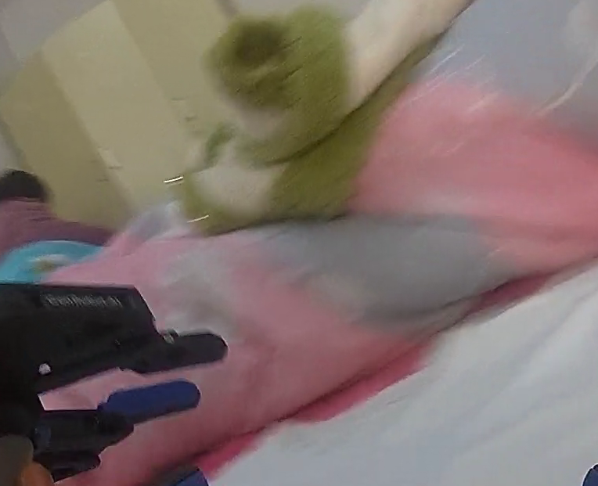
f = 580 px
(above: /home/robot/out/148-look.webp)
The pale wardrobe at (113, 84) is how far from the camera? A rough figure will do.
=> approx. 2.13 m
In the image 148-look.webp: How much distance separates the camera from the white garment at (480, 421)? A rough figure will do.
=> approx. 0.35 m
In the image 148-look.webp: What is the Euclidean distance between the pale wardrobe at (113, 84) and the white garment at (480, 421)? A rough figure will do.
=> approx. 2.10 m
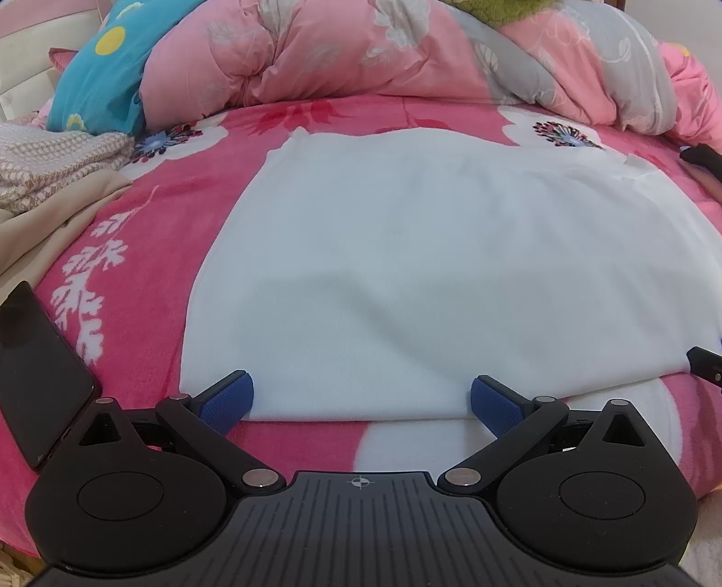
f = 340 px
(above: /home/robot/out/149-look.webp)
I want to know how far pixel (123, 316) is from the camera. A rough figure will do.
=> approx. 0.18 m
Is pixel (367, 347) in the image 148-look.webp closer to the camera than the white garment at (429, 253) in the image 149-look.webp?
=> no
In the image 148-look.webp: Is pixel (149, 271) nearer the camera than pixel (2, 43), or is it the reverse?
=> pixel (149, 271)
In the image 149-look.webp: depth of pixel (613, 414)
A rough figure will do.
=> approx. 0.07 m
